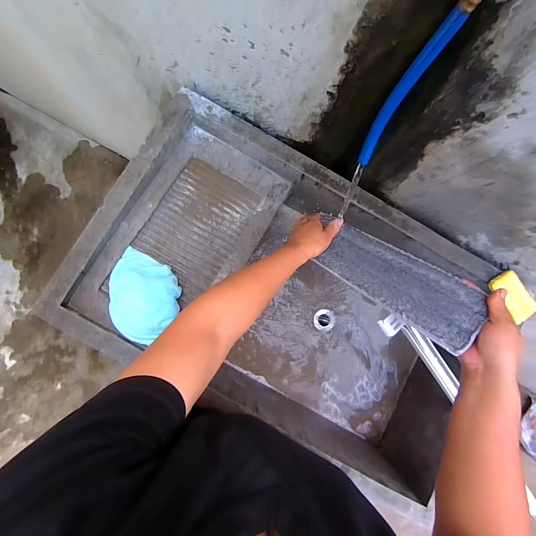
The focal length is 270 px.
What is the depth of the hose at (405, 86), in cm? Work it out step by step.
Opposite edges: (460, 10), (357, 159)
Real size ≈ 20.9 cm
Size in the image = √((460 − 357)² + (159 − 10)²) = 181 px
Depth = focal length × real size ÷ size in the image = 270 × 20.9 ÷ 181 = 31.2 cm
